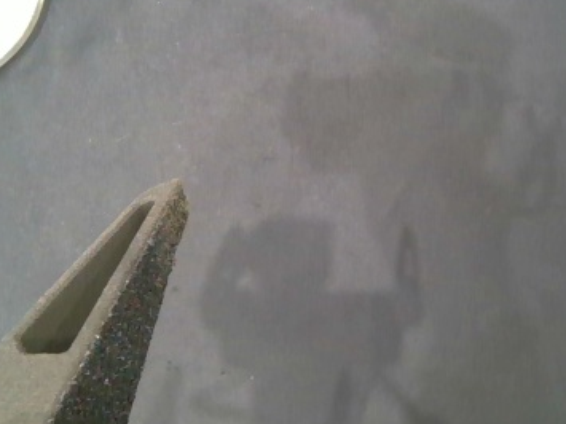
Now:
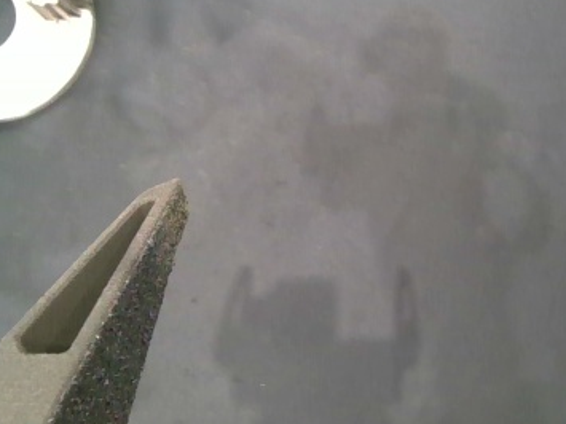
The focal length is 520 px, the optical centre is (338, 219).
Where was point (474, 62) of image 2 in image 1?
[485, 21]
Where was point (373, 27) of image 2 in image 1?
out of view
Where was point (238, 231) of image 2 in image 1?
[222, 213]
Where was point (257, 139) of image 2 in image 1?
[241, 109]
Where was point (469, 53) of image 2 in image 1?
[480, 9]
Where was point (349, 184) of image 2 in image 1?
[345, 159]
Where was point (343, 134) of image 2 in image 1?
[338, 103]
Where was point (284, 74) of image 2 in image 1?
[271, 33]
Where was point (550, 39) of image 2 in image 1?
out of view
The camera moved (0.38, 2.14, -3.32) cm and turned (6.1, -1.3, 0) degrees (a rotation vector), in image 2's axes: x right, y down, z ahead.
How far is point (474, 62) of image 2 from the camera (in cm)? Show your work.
Match in image 1: (485, 21)
Lens distortion: small
Without the rotation = (485, 21) rotated by (-6.1, 1.3, 0) degrees = (493, 81)
Disparity in x = 493 − 474 = 19 px
Pixels from centre = 493 − 338 = 155 px
Depth = (focal length × move right − pixels from centre × move ahead) ÷ disparity = (520 × 0.38 − 155 × (-3.32)) ÷ 19 = (197.6 − (-514.6)) ÷ 19 = 712.2 ÷ 19 = 37.5 cm
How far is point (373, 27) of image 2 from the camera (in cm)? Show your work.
Match in image 1: out of view, so can't triangulate
Depth by eye ≈ 36.5 cm
